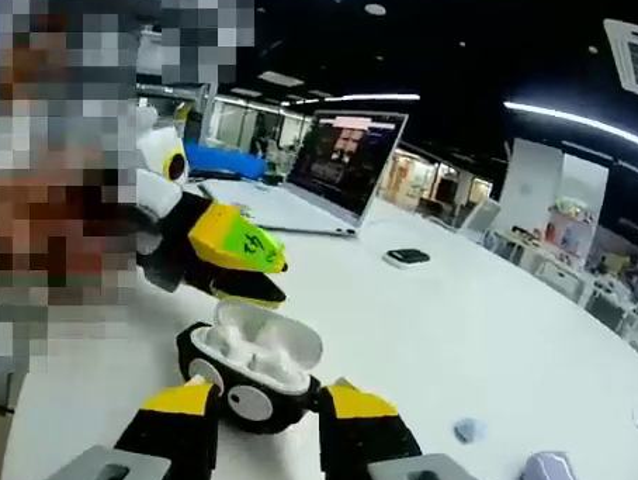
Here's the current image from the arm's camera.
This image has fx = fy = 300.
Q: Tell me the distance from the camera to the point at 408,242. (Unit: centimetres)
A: 67.8 cm.
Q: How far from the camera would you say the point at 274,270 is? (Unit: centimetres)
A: 14.6 cm.
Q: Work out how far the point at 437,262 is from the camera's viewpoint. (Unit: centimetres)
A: 57.9 cm.
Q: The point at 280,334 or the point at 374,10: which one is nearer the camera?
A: The point at 280,334.
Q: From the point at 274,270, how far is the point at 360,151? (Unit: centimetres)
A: 51.2 cm.
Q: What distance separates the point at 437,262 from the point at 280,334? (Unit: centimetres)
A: 52.0 cm.
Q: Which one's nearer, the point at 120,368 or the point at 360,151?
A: The point at 120,368.
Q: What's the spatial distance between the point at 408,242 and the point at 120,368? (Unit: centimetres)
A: 63.9 cm.
